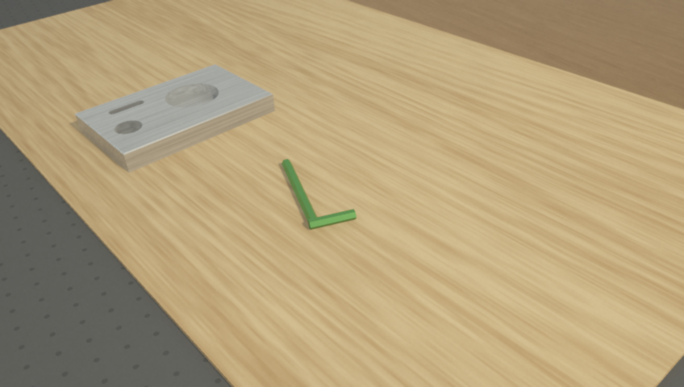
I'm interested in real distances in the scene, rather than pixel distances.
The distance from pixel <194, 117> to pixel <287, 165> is 2.5 inches.
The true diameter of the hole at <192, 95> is 1.2 inches.
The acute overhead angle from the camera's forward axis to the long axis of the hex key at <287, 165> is 16°.
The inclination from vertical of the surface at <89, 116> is 90°.
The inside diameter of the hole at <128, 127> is 0.6 inches.
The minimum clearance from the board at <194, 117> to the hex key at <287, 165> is 1.9 inches.
